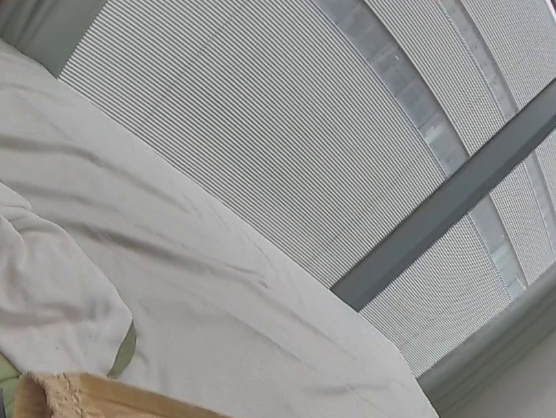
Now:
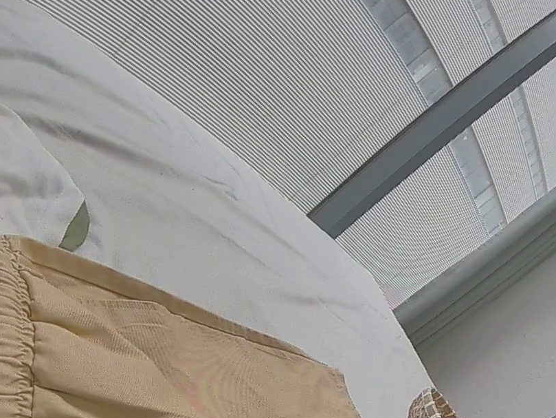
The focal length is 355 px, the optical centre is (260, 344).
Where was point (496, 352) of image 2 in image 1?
[523, 414]
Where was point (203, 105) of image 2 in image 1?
[230, 185]
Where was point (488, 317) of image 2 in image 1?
[513, 379]
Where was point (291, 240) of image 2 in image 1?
[320, 325]
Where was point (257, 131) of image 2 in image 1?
[282, 209]
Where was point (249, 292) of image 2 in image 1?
[285, 392]
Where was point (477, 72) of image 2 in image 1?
[491, 141]
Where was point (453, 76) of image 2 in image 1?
[467, 143]
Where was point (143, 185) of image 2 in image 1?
[183, 288]
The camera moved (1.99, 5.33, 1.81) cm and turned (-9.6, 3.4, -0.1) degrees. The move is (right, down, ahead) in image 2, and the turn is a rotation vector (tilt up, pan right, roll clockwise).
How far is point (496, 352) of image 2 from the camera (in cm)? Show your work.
In image 1: (523, 414)
Lens distortion: too large to triangulate
Depth ≈ 176.4 cm
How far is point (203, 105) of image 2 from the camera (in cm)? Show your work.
In image 1: (230, 185)
Lens distortion: too large to triangulate
Depth ≈ 102.0 cm
